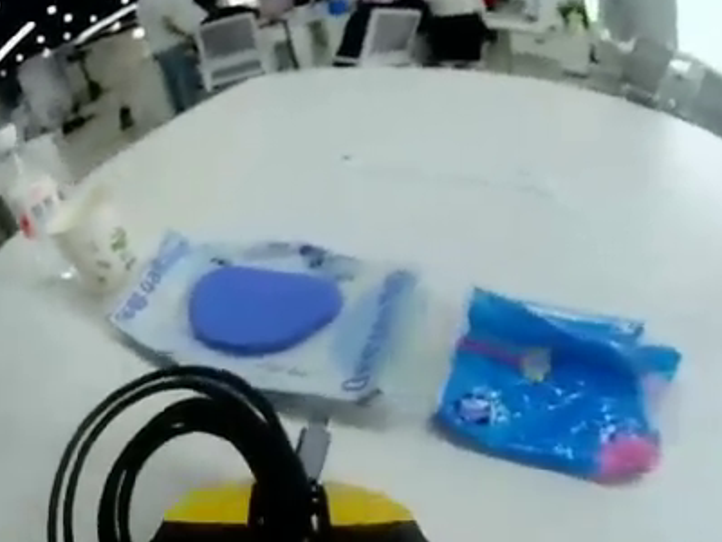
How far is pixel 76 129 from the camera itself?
3613 millimetres

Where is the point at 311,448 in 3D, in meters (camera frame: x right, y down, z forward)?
(-0.016, 0.062, 0.124)

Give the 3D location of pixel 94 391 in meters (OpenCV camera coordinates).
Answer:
(-0.179, 0.079, 0.204)

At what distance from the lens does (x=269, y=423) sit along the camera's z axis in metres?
0.119

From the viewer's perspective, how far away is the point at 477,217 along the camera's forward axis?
1.043 feet

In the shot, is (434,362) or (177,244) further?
(177,244)

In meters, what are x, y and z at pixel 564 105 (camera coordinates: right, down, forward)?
(0.389, -0.312, 0.595)

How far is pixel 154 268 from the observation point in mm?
266

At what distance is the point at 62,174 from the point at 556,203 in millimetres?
2115

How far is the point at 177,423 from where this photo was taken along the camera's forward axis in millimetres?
134

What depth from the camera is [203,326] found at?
0.231 meters

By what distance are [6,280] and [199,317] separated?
360mm

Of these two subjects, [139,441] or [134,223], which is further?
[134,223]

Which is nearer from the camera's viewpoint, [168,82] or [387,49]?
[387,49]

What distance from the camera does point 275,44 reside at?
2905 mm

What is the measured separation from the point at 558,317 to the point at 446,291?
0.086m

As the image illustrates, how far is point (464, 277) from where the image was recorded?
26.2 cm

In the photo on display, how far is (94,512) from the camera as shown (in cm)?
13.7

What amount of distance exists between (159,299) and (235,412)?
0.171m

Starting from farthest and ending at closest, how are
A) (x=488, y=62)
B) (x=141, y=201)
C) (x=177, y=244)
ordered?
1. (x=488, y=62)
2. (x=141, y=201)
3. (x=177, y=244)

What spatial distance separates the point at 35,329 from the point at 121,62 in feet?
15.899

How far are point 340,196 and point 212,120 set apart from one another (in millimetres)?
469

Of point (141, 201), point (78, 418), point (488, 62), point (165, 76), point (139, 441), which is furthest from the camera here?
point (165, 76)
